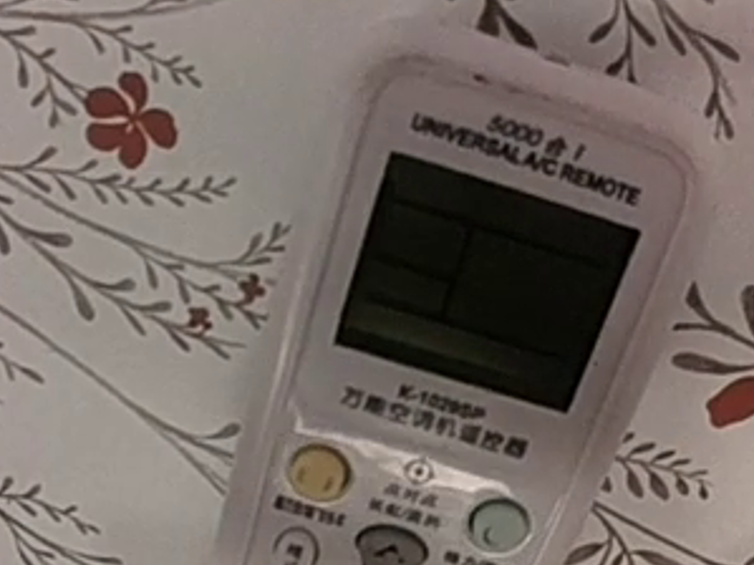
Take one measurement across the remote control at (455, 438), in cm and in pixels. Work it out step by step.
Actual size ≈ 4.6 cm
Edge pixels: (270, 375), (597, 487)
Apparent size = sqrt((597 - 270)^2 + (487 - 375)^2) = 346 px
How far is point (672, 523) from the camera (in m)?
0.14
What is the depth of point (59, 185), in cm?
12.5
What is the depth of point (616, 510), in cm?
13.7
